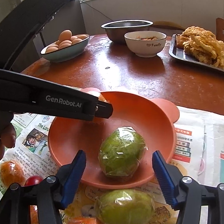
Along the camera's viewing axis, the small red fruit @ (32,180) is 122 millimeters out.
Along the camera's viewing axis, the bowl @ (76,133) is 183 millimeters out.
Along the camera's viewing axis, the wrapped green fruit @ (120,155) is 116 millimeters out.
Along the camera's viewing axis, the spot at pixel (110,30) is 393 millimeters out.
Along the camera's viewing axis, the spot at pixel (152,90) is 237 millimeters out.
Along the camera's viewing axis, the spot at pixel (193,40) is 291 millimeters out.
